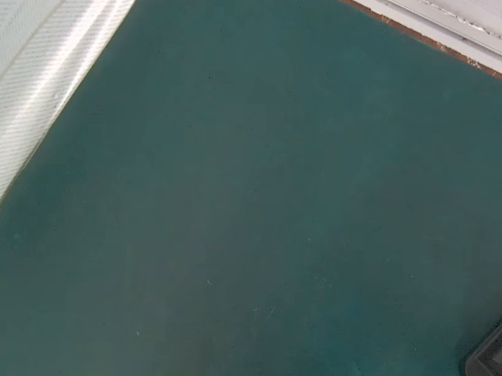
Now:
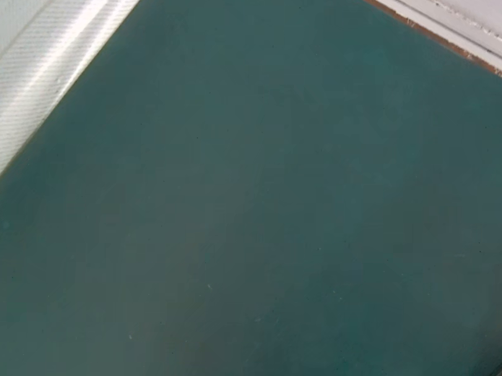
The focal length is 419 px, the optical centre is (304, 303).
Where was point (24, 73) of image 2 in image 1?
[23, 92]
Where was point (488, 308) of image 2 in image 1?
[468, 286]
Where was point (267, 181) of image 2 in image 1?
[257, 179]
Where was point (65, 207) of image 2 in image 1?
[70, 215]
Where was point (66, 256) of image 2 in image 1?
[74, 262]
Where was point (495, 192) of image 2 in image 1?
[471, 176]
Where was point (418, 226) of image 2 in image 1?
[400, 213]
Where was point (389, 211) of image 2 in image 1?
[373, 200]
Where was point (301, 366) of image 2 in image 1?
[297, 350]
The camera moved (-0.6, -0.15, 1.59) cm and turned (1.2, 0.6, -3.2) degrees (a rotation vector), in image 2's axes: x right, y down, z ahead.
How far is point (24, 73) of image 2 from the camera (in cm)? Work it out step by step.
Same point in image 1: (23, 92)
Lens distortion: small, but non-square pixels can throw off triangulation
Estimated depth ≈ 24.6 cm
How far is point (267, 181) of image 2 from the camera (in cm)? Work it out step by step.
Same point in image 1: (257, 179)
Lens distortion: small, but non-square pixels can throw off triangulation
Estimated depth ≈ 23.6 cm
